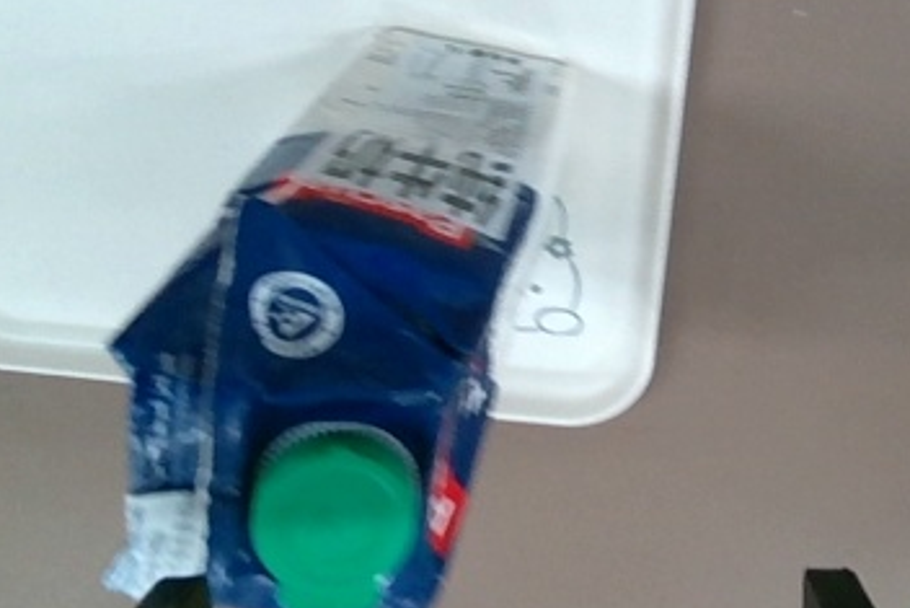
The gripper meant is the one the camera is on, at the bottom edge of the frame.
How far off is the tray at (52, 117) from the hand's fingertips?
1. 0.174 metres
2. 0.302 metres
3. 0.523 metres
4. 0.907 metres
2. 0.302 metres
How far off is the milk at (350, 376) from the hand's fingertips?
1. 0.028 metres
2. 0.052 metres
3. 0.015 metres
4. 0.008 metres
2. 0.052 metres
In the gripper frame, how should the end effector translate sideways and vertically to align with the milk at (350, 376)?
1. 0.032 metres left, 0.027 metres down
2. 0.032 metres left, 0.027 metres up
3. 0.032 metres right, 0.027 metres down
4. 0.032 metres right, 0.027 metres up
2. 0.032 metres left, 0.027 metres up
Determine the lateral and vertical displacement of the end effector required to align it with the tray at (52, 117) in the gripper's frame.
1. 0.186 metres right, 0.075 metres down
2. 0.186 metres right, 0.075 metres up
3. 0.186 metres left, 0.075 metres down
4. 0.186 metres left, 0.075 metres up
4. 0.186 metres left, 0.075 metres up
